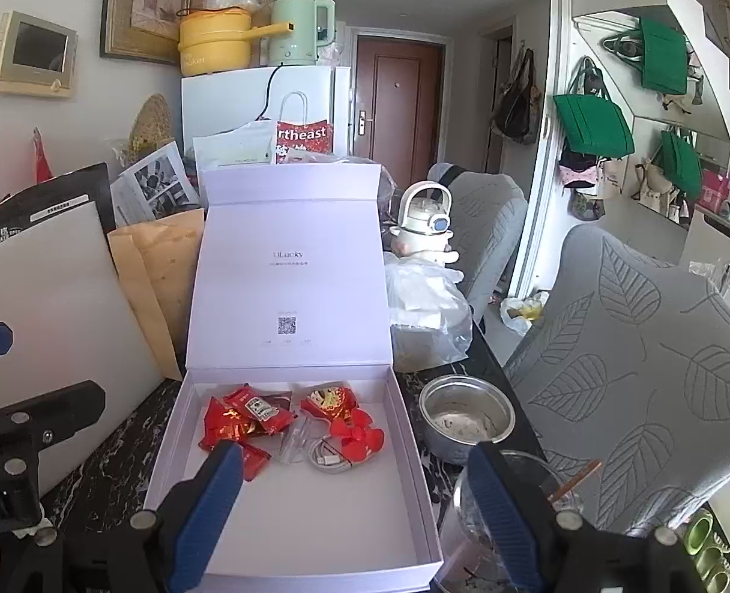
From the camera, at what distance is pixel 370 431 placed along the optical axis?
1.118 ft

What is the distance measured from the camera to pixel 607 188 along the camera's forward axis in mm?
1763

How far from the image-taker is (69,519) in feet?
0.735

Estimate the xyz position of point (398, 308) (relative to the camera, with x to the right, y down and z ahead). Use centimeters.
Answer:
(3.8, 1.4, 42.3)

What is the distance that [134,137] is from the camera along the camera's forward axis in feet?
1.883

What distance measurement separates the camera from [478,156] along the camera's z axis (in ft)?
10.261

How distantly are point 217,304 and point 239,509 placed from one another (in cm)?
22.3

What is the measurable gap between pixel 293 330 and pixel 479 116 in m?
3.313

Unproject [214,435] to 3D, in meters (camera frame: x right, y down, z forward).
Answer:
(-0.151, 0.136, 0.328)

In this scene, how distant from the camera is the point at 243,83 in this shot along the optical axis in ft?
3.029

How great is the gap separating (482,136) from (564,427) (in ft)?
10.269

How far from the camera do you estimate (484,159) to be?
119.16 inches

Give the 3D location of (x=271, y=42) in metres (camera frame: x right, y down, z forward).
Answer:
(-0.276, -0.803, 0.926)

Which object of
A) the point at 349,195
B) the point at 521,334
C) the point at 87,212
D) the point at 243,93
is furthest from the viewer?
the point at 521,334

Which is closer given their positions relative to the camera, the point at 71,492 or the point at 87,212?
the point at 71,492

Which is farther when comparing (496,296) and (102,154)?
(496,296)

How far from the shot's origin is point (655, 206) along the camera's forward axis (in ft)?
5.920

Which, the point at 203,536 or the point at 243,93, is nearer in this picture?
the point at 203,536

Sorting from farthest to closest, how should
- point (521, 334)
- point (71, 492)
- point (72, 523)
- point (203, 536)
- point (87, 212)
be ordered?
point (521, 334) > point (87, 212) > point (71, 492) > point (72, 523) > point (203, 536)

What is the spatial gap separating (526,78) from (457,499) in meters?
2.441

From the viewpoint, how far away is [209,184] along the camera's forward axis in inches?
17.05

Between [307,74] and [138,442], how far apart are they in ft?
3.359

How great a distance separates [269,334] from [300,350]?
39 millimetres
